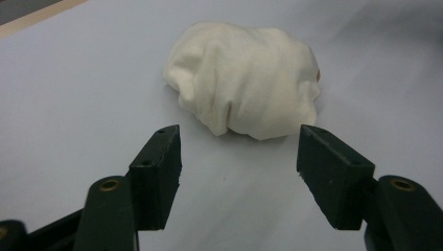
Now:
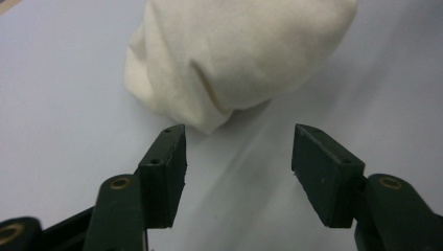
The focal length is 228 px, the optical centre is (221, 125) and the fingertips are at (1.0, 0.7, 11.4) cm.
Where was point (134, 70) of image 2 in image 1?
[176, 72]
